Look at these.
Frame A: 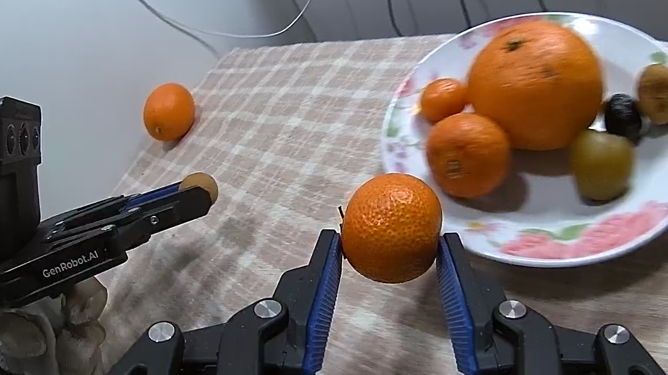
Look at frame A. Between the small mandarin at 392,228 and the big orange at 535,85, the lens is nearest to the small mandarin.
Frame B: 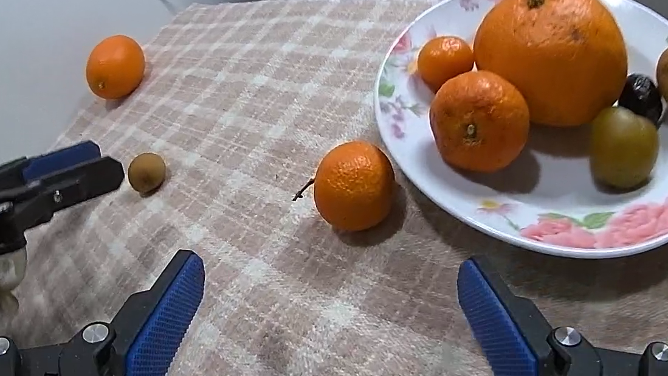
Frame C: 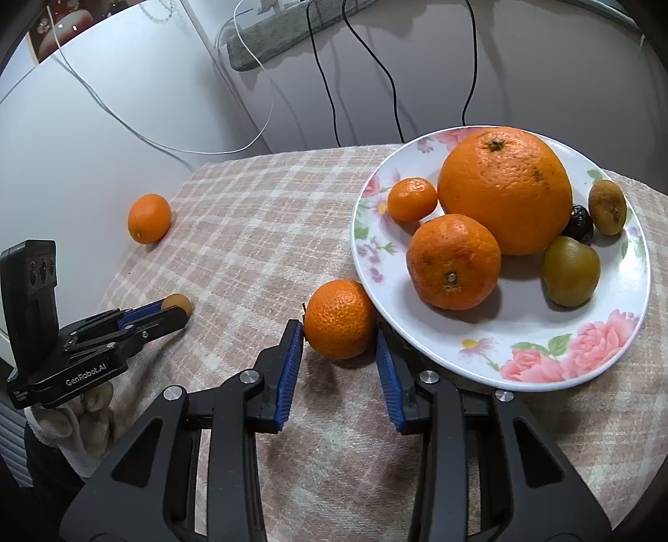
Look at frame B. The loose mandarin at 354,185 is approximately 3 centimetres in width.
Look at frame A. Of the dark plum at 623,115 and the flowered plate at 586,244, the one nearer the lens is the flowered plate.
